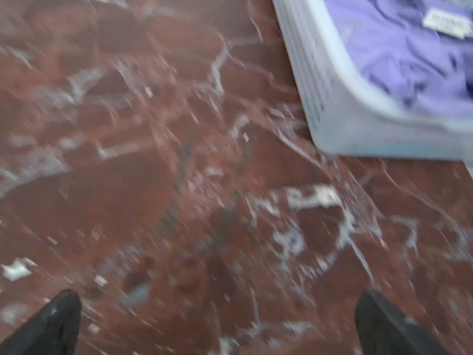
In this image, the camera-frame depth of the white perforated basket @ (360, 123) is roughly 210 millimetres.
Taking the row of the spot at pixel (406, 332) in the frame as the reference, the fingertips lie above it.
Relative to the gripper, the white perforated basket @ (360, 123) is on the right.
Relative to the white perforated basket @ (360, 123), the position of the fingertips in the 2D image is lower.
